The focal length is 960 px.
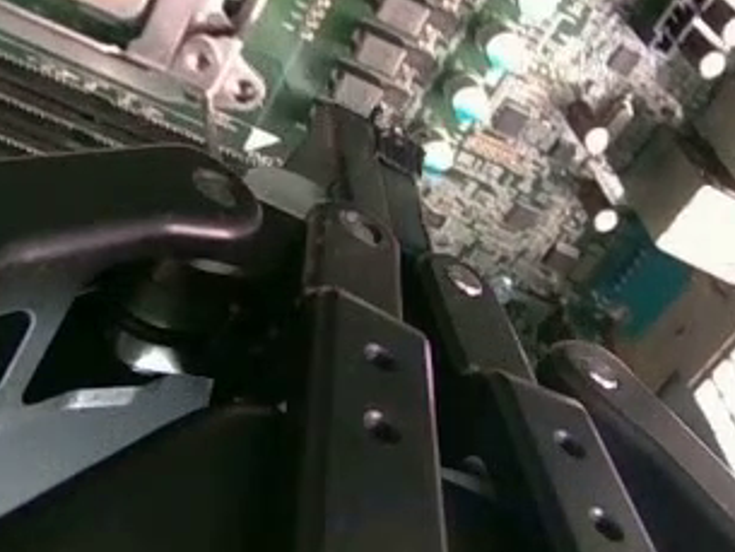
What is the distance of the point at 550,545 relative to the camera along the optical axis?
0.08 meters

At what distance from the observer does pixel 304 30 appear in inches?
8.11

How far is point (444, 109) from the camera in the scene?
219mm

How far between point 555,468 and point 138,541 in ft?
0.13

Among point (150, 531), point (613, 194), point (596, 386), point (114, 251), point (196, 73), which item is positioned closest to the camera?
point (150, 531)

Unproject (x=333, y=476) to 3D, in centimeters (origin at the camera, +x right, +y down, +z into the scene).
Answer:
(-0.3, 1.6, 7.6)

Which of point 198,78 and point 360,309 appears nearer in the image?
point 360,309

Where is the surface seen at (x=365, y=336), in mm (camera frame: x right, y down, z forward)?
(0, 6, 97)

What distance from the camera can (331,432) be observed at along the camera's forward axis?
8.0 centimetres

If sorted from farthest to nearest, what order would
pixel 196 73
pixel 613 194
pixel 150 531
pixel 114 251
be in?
pixel 613 194
pixel 196 73
pixel 114 251
pixel 150 531

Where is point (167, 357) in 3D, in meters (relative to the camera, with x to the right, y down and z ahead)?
(-0.023, 0.009, 0.108)

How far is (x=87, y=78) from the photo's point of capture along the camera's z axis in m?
0.21

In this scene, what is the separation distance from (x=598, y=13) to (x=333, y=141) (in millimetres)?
89

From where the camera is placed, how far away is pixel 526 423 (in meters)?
0.10

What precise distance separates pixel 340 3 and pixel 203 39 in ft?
0.10

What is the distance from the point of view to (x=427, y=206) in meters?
0.23

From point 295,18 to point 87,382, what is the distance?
0.12 metres

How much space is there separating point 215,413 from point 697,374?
0.16 m

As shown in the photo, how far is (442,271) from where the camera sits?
5.00 inches

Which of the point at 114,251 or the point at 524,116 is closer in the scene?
the point at 114,251

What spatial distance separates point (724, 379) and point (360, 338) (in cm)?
14.5

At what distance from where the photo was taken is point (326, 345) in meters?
0.09

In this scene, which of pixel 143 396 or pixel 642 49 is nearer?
pixel 143 396
